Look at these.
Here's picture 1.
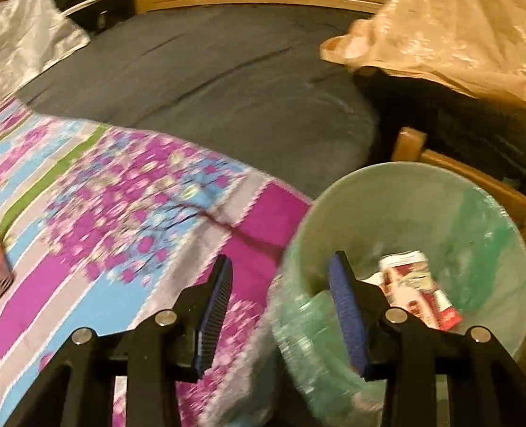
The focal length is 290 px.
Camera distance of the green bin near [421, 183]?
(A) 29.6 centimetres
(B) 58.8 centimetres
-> (A)
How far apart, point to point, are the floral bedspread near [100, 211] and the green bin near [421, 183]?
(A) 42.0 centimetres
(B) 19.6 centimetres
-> (A)
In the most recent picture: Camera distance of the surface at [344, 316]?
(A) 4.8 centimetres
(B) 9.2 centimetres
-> (B)
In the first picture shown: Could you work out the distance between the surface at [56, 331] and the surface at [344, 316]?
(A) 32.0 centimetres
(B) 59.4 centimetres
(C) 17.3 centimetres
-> (A)
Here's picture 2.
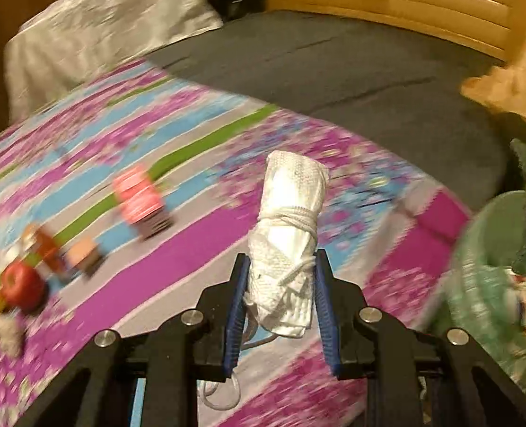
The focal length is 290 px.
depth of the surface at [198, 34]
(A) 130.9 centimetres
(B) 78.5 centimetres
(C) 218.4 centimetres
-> (A)
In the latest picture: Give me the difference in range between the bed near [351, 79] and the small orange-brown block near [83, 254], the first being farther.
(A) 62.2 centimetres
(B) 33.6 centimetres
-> (B)
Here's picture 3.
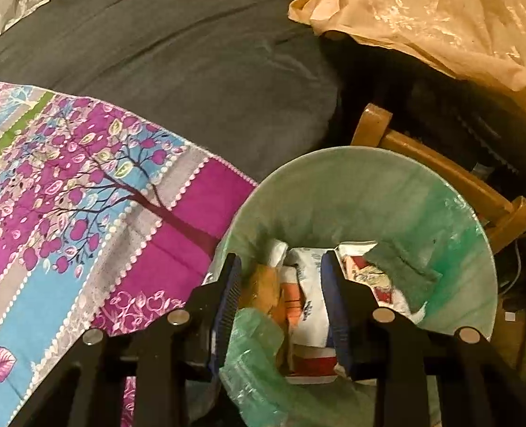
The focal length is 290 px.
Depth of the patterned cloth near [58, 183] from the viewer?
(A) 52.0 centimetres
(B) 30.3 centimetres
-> (B)
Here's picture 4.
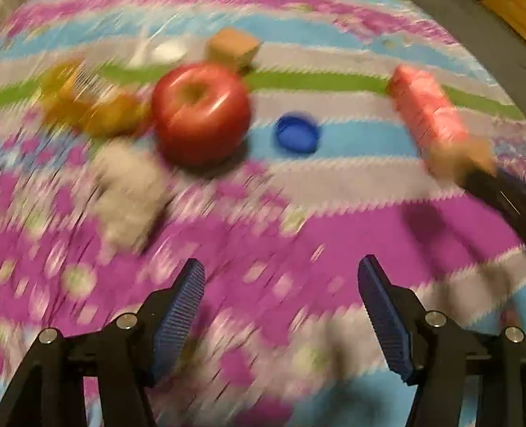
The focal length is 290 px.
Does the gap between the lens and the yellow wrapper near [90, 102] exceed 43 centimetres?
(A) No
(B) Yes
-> (A)
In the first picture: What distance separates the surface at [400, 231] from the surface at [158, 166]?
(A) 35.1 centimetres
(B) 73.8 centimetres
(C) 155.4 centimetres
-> (A)
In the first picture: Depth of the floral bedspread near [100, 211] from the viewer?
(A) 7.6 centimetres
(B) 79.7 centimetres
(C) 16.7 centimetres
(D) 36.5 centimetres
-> (D)
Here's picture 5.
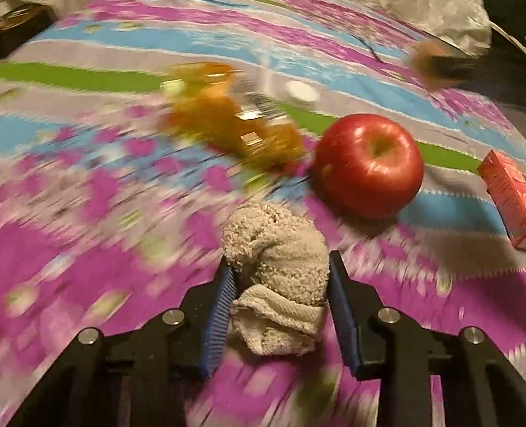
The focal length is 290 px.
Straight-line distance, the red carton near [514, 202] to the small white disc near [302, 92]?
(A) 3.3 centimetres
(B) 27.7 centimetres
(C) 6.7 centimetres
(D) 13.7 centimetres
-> (B)
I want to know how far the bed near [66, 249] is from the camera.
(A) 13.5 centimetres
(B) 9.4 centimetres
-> (A)
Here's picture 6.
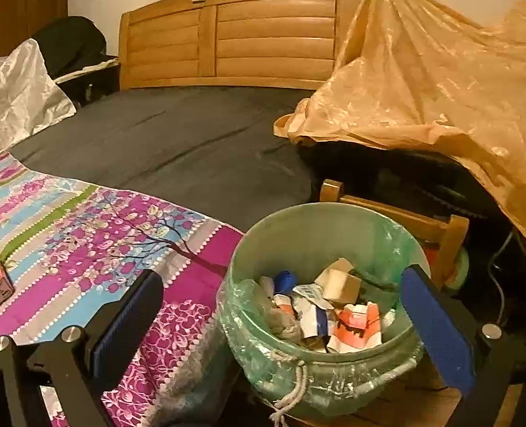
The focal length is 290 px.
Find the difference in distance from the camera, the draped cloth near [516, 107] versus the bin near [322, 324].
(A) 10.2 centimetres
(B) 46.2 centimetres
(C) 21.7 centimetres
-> (A)
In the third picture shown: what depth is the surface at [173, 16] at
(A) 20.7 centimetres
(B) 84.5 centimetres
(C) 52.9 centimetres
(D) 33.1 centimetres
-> (C)
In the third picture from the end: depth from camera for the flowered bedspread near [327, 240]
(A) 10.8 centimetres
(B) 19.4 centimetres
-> (B)
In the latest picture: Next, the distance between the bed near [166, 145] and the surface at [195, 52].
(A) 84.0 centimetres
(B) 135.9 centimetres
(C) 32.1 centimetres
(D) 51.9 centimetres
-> (A)
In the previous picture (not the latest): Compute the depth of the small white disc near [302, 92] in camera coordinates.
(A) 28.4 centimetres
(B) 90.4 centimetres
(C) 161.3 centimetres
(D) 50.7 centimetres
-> (A)
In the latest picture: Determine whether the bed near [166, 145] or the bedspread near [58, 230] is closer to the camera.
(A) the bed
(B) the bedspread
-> (B)
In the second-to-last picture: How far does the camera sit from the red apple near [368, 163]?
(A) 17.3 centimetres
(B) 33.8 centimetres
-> (A)
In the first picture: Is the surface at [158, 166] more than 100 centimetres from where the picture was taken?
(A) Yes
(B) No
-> (B)
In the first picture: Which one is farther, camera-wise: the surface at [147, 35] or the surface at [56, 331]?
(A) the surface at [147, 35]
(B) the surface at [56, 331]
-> (A)
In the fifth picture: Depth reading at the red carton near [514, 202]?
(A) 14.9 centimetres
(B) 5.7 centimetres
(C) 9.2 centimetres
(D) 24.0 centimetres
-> (D)
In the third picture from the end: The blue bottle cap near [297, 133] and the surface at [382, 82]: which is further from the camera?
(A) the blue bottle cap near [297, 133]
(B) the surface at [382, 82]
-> (B)
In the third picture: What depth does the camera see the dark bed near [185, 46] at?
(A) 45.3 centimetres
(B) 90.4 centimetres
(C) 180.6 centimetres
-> (A)
